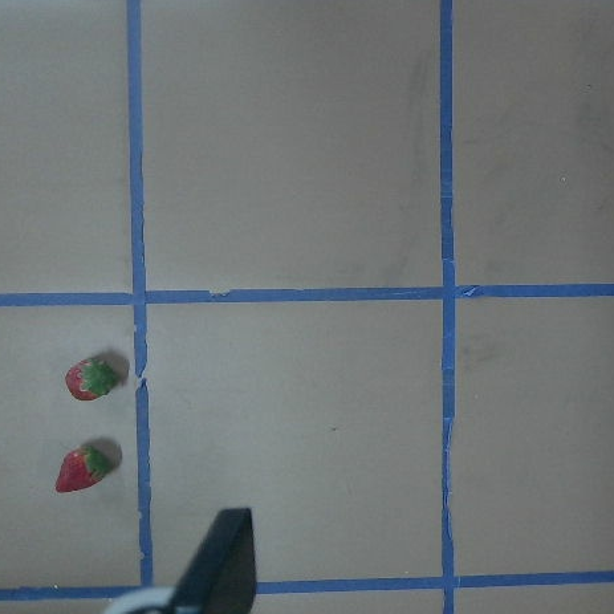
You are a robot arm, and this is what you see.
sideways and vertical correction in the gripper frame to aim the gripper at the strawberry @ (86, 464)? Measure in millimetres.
left: 247 millimetres and down: 101 millimetres
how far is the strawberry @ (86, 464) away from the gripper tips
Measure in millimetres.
400 millimetres
